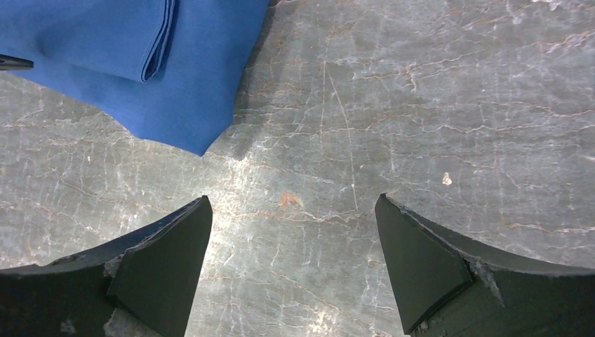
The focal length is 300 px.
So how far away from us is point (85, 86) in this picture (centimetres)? Looking through the camera, point (85, 86) is about 21.4 centimetres away.
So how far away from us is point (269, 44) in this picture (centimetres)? Looking through the camera, point (269, 44) is about 26.7 centimetres away.
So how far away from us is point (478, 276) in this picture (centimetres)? Looking through the camera, point (478, 276) is about 6.6 centimetres away.
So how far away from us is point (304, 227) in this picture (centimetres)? Looking through the camera, point (304, 227) is about 25.3 centimetres away.
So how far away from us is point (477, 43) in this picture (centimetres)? Looking through the camera, point (477, 43) is about 23.2 centimetres away.
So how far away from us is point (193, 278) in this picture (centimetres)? Looking through the camera, point (193, 278) is about 12.2 centimetres away.
